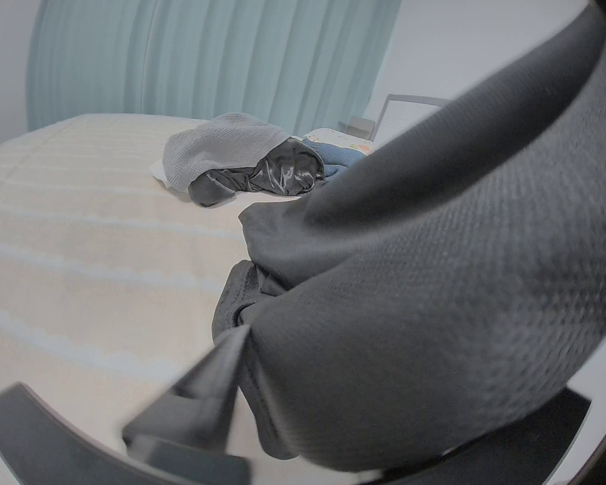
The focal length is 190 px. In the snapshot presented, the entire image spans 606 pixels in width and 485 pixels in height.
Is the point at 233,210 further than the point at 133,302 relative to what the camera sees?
Yes

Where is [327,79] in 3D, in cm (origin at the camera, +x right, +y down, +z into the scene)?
(21.1, -119.3, 112.5)

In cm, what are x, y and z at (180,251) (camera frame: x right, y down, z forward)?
(-12.5, 1.1, 17.2)

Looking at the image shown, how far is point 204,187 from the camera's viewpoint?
232 mm

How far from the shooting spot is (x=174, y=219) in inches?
8.01

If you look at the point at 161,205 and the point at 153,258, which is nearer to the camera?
the point at 153,258

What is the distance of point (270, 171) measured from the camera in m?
0.315

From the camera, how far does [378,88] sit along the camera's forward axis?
1125mm

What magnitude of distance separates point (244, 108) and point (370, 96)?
98.3 cm

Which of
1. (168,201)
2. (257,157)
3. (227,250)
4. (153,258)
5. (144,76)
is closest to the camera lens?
(153,258)

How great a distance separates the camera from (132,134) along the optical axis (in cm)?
41.1

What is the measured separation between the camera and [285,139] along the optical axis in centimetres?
29.7

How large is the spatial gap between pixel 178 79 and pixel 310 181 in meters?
1.406

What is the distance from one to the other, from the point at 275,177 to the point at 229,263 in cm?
19.6

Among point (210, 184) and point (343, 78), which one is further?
point (343, 78)

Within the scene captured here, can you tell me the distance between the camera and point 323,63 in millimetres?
1039

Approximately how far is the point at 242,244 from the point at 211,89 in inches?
55.84

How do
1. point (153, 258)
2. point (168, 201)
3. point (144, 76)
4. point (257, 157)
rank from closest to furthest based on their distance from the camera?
point (153, 258) → point (168, 201) → point (257, 157) → point (144, 76)

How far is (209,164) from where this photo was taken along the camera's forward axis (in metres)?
0.230

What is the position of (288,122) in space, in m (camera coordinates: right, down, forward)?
(-0.096, -0.897, 1.274)

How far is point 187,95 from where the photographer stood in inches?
37.90

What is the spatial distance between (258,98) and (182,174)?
50.88 inches
